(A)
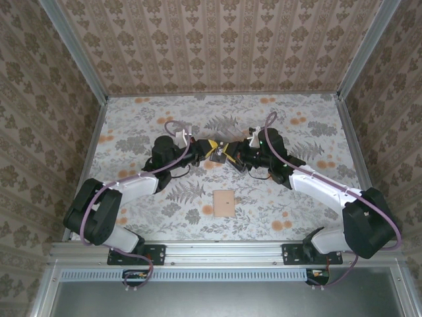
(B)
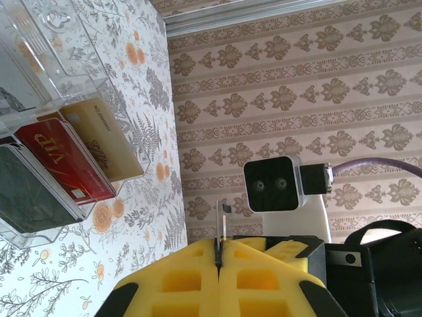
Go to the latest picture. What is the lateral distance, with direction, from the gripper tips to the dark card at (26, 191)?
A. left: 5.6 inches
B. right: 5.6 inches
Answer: A
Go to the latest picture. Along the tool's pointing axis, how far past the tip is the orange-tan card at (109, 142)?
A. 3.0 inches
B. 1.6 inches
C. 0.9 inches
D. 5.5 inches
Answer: D
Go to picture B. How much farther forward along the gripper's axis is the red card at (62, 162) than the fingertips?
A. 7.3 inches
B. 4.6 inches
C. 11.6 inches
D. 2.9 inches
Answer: B
